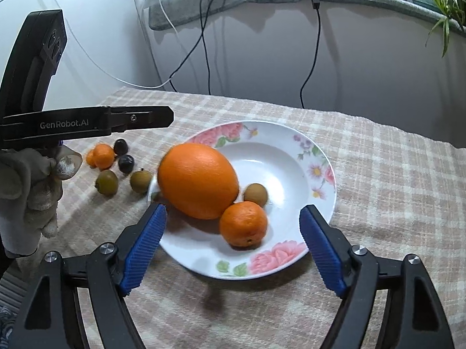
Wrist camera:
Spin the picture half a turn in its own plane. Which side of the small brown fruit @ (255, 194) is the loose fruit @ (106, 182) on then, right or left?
right
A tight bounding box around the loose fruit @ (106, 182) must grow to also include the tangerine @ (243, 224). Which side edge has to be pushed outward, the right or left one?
right
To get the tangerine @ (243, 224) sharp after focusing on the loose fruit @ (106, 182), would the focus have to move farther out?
no
